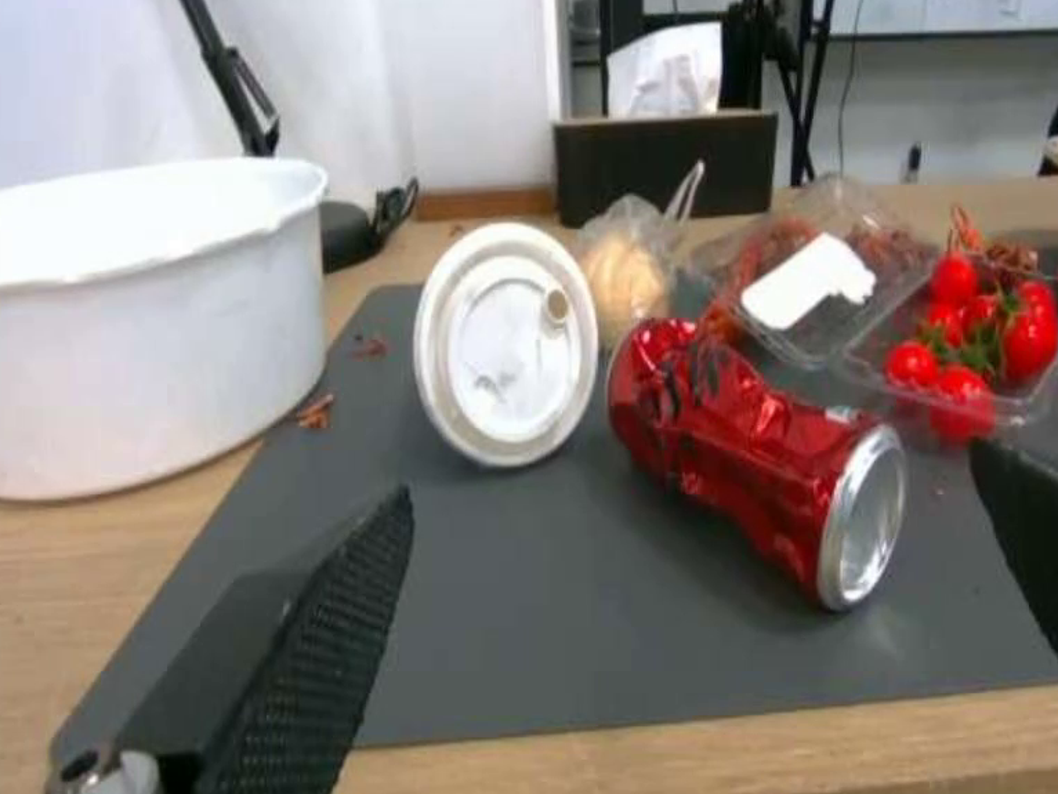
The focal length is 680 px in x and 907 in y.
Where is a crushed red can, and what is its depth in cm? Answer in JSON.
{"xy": [754, 459], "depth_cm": 25.7}
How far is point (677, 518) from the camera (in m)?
0.306
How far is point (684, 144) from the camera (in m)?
0.685
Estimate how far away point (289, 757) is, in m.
0.083
